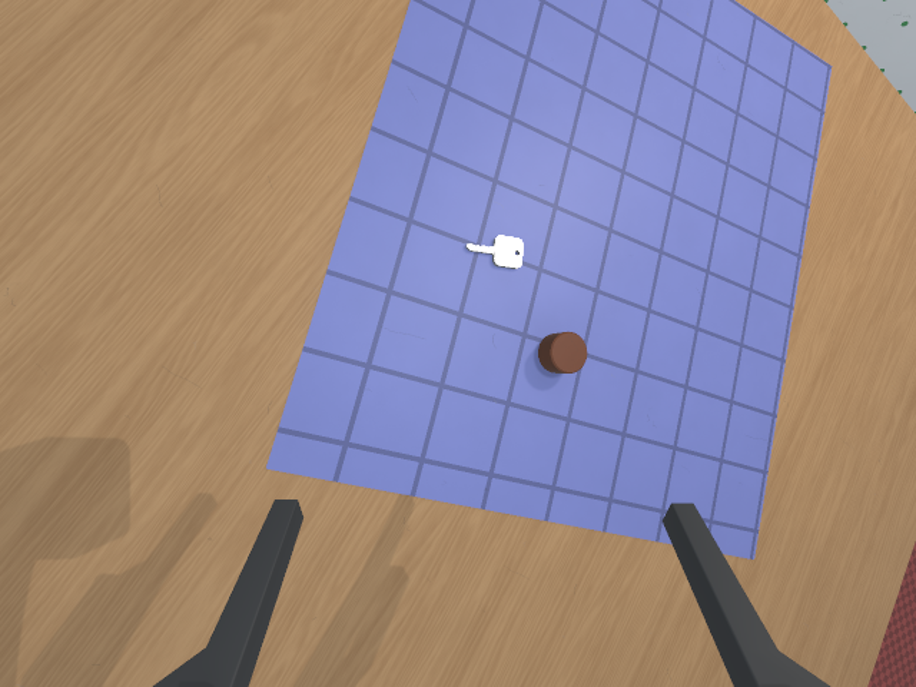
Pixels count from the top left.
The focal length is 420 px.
(1) How far to the left or right of where the gripper is pointing is the cylinder at (563, 352) (centimetres)? Answer in JSON. Count right as positive.
Solution: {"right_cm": 7}
(2) aim check on the key at (503, 251), tolerance 4cm
Answer in JSON.
Solution: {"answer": true}
(3) what's the side-to-side gap from the fingers to the point at (760, 463)
Give it in centimetres. Answer in JSON. Count right as positive.
Solution: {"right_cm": 26}
